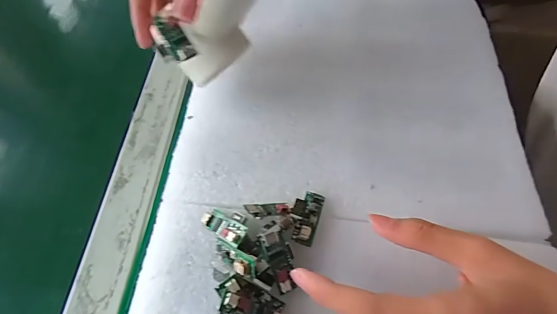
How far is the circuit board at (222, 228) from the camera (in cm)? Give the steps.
Endpoints: (205, 212), (244, 238)
Actual size ≈ 3.1 cm
Size in pixels = √((244 − 205)² + (238 − 212)²) = 47 px
Focal length ≈ 350 px
Depth = focal length × actual size / size in pixels = 350 × 3.1 / 47 = 23.1 cm
